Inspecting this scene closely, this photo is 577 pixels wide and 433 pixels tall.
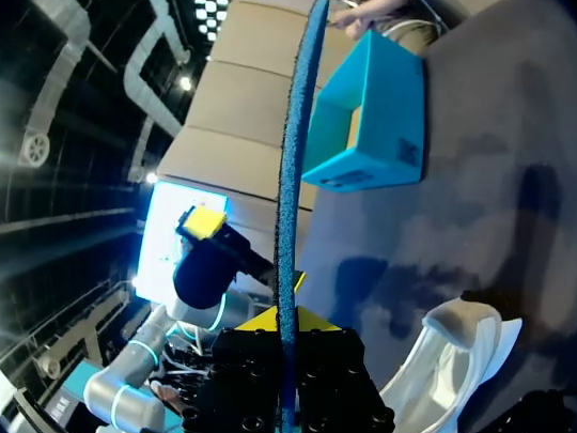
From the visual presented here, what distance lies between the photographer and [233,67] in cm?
198.0

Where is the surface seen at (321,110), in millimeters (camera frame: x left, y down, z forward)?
(-105, -345, 672)

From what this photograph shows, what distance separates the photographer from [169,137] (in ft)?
16.687

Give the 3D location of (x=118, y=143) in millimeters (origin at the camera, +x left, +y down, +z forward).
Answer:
(3717, -1630, 3700)

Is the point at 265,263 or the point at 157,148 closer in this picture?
the point at 265,263

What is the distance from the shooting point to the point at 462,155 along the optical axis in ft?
0.834

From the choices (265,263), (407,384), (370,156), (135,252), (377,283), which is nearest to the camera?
(407,384)

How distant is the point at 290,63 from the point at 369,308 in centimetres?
243.3

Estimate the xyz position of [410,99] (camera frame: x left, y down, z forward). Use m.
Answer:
(-0.227, -0.220, 0.335)

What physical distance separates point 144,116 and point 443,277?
6013 mm

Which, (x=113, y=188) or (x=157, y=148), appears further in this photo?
(x=157, y=148)

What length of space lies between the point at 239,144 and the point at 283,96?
2.286ft

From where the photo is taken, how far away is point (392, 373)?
0.269m

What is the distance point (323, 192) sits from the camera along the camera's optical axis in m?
0.834

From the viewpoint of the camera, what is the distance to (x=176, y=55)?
4015 millimetres

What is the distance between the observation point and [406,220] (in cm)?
36.3

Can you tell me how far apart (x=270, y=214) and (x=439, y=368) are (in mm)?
1795

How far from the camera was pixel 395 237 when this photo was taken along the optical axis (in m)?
0.381

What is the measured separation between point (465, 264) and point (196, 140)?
2.236m

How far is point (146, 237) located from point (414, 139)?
6.268 feet

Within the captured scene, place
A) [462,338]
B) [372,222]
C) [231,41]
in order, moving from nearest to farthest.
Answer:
[462,338]
[372,222]
[231,41]

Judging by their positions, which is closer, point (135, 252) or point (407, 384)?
point (407, 384)

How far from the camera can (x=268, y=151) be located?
7.107ft
